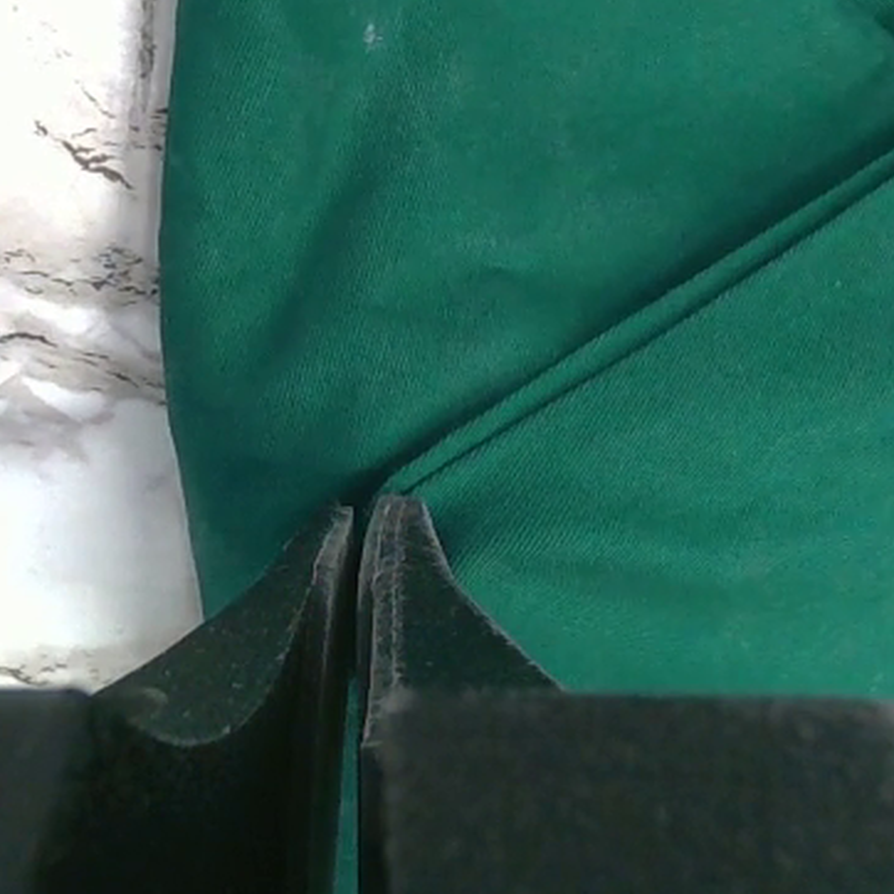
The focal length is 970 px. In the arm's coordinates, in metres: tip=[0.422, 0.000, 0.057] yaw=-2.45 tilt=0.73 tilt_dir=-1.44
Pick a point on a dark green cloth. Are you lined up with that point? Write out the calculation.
Dark green cloth: at (680, 179)
Where the gripper would land if it went straight down: (306, 469)
Offset right in the picture ≈ 0.085 m
Offset up in the picture ≈ 0.049 m
Picture right, in the arm's axes = (cos(yaw), sin(yaw)) = (cos(-2.45), sin(-2.45)) = (-0.770, -0.638)
Picture up, in the arm's axes = (-sin(yaw), cos(yaw)) = (0.638, -0.770)
Move = offset right · picture right + offset up · picture up = 0.085 · (-0.770, -0.638) + 0.049 · (0.638, -0.770) = (-0.034, -0.092) m
New position = tip + move = (0.422, 0.000) + (-0.034, -0.092) = (0.388, -0.092) m
Distance to move = √((-0.034)² + (-0.092)²) = 0.098 m
Lined up (within 0.02 m)? 0.098 ≥ 0.02, so no
